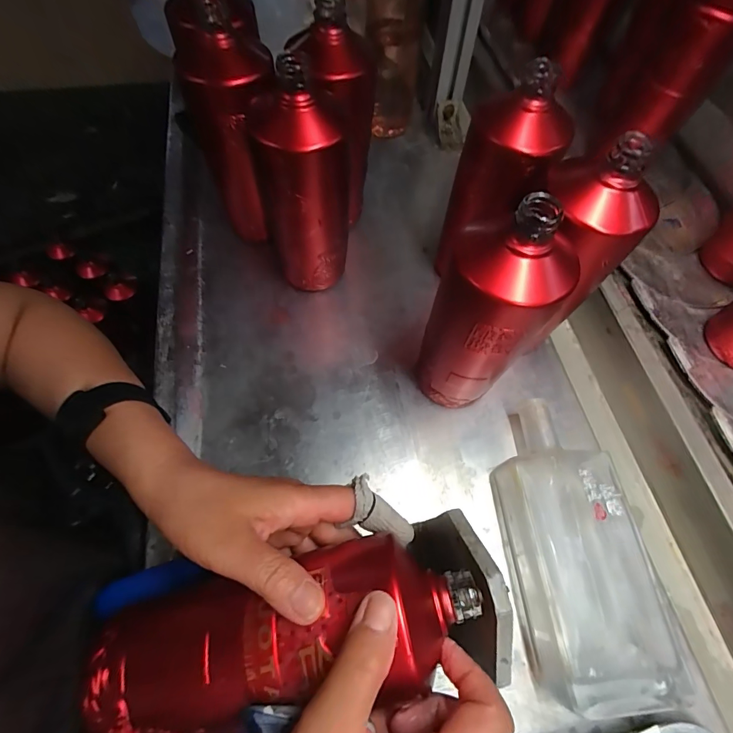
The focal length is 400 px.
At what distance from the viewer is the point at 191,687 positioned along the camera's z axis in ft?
0.679

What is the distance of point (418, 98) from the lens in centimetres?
64.8

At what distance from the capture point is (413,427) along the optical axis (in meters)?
0.388

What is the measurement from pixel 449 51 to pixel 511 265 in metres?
0.529

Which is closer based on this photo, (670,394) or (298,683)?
(298,683)

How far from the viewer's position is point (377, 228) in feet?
1.679

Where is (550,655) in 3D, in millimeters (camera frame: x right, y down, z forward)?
(133, 210, 287)

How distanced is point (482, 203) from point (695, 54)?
306 millimetres

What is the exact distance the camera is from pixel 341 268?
441 millimetres

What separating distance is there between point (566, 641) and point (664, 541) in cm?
17.9

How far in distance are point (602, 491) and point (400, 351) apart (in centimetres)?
22.2

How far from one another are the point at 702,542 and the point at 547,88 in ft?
1.341

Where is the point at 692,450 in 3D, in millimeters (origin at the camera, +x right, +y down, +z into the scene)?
(293, 75, 355)

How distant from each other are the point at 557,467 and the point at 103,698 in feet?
1.087

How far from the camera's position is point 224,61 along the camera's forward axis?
354mm

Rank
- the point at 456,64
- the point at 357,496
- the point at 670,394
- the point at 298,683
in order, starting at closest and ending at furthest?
the point at 298,683 < the point at 357,496 < the point at 670,394 < the point at 456,64

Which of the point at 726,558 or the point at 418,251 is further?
the point at 418,251

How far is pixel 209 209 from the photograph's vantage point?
487 mm

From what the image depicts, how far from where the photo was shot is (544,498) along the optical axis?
12.59 inches

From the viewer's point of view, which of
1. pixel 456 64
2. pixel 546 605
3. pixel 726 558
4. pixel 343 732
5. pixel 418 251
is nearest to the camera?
pixel 343 732

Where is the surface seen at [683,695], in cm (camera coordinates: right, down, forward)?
(21.6, 22.4, 26.9)

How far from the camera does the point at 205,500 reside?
0.222 meters

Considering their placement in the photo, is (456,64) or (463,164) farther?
(456,64)
